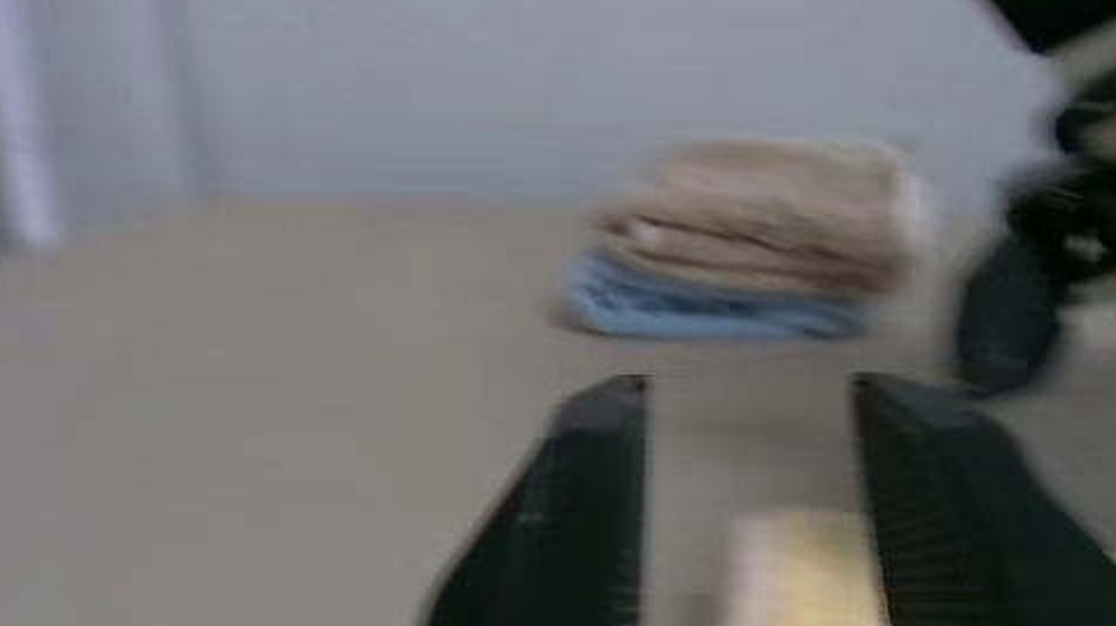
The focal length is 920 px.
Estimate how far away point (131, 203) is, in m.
0.880
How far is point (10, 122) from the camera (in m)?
0.775
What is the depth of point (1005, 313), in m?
0.204
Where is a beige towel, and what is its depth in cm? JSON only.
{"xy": [744, 215], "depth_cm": 41.4}
